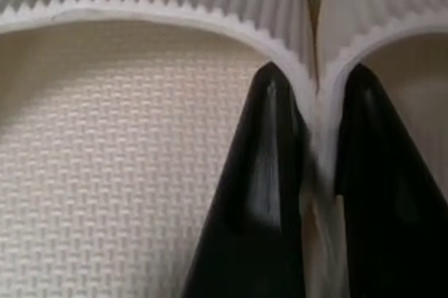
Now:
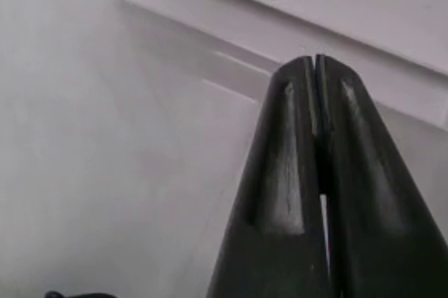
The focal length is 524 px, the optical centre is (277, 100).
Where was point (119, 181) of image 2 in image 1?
out of view
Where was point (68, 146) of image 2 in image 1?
out of view
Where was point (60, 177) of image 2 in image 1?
out of view
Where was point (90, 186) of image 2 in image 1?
out of view
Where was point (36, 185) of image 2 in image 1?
out of view
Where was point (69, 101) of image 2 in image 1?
out of view
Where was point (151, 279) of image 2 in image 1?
out of view
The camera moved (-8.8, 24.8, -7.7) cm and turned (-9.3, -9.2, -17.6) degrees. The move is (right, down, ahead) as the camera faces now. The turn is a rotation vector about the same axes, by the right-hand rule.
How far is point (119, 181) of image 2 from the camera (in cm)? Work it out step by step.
Match in image 1: out of view, so can't triangulate
Depth ≈ 64.1 cm
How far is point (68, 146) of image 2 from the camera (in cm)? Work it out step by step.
Match in image 1: out of view, so can't triangulate
Depth ≈ 66.1 cm
